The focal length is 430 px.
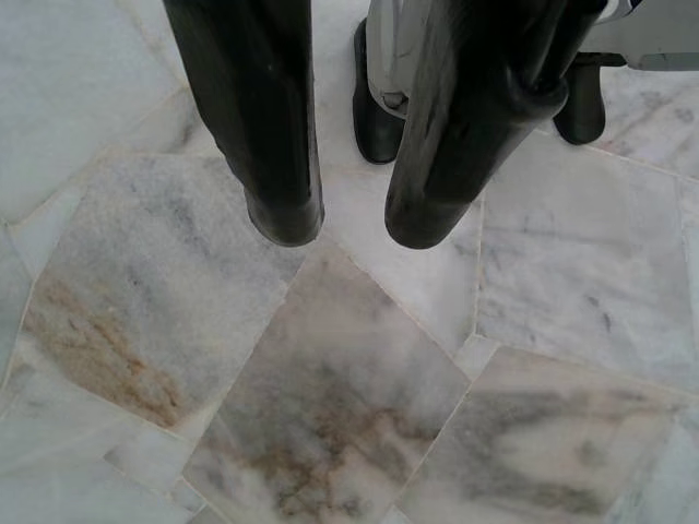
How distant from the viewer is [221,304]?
641 mm

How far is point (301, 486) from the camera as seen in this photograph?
68.1 centimetres

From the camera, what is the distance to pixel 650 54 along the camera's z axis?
386 millimetres

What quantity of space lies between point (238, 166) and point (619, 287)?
74.0cm

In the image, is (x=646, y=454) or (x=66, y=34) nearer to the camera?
(x=66, y=34)

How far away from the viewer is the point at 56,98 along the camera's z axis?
59.6 cm

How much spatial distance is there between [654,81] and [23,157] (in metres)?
0.914

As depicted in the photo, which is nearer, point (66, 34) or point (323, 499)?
point (66, 34)

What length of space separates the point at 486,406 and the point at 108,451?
0.590m

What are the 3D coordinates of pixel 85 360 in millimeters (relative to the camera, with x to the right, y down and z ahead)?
(-401, 153, 643)

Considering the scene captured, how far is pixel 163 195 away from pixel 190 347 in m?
0.228

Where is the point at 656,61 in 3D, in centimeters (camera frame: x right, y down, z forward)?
(27.5, -17.8, 38.6)

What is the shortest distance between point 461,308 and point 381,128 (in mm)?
291

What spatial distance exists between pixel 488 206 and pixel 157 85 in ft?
1.654

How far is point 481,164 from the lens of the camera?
0.067 m

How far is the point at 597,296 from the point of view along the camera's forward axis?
666 millimetres

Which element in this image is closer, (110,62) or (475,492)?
(110,62)

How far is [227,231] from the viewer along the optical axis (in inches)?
24.72

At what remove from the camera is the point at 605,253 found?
0.658 meters

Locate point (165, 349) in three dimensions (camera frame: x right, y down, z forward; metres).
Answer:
(-0.281, 0.136, 0.646)

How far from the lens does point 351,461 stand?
679 mm
